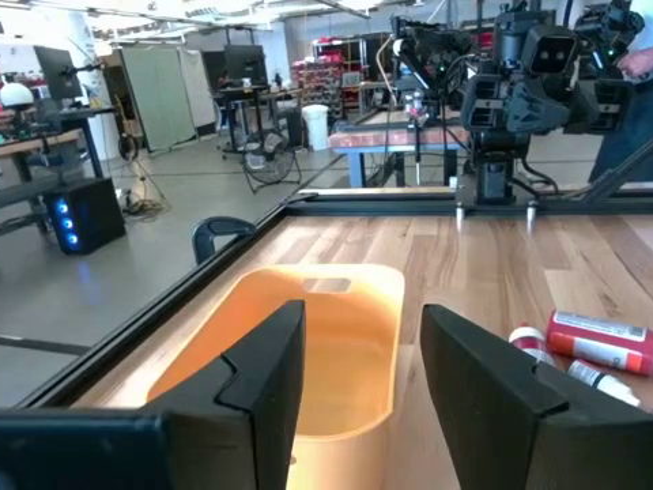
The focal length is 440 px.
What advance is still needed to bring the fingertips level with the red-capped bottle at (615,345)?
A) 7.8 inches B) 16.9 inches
A
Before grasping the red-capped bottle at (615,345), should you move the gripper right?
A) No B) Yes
B
